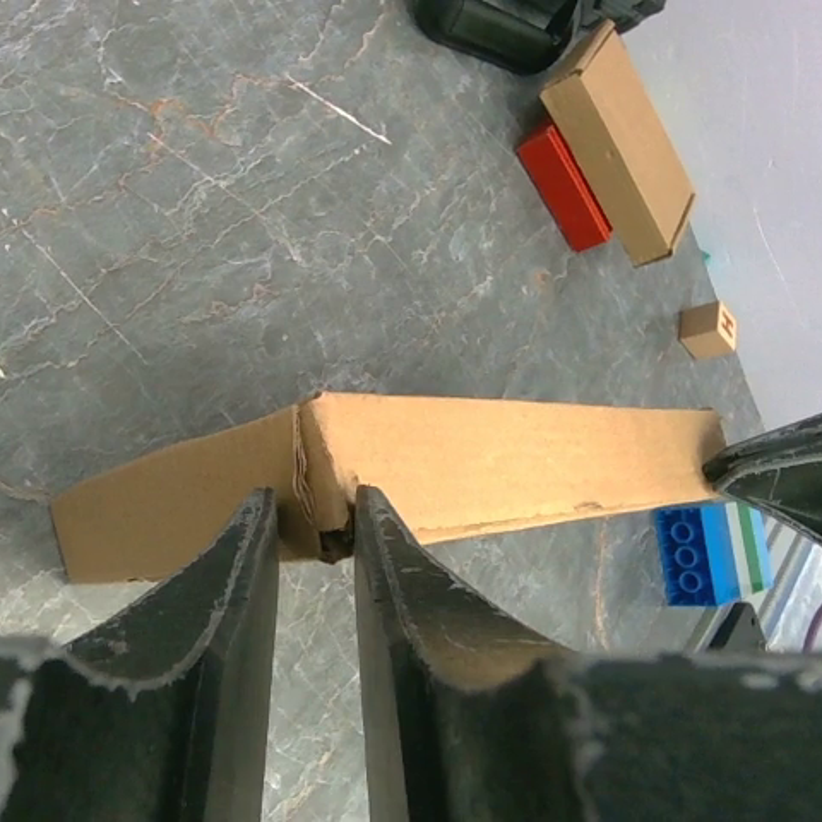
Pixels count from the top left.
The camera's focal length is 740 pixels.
Pushing the red block @ [545, 158] to the box @ [490, 466] moves it, in depth from the camera, closer
The gripper backs away from the red block @ [545, 158] by moving to the left.
Along the image's vertical axis, the box @ [490, 466] is displaced from the red block @ [545, 158] in this direction: down.
Sideways direction for the box @ [490, 466] to reach alignment with the gripper, in image terms: left.
